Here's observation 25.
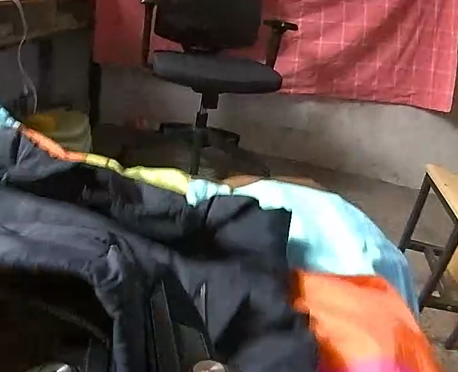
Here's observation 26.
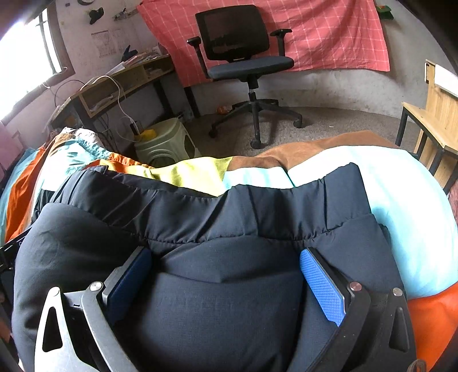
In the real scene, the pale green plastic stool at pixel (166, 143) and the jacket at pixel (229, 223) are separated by 71.1 cm, point to point.
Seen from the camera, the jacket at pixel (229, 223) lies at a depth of 11.9 cm.
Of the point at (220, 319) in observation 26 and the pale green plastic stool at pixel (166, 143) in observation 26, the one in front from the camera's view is the point at (220, 319) in observation 26.
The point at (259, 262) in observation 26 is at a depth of 10.1 cm.
